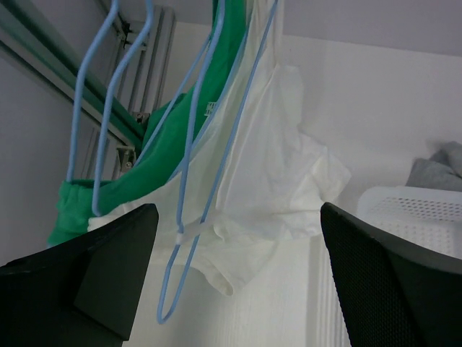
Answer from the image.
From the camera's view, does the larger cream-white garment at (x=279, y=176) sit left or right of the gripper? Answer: Right
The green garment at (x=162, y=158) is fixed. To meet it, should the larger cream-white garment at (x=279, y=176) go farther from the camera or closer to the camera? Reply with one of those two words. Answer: Closer
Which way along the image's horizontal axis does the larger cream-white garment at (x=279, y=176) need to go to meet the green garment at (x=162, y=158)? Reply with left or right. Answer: Left
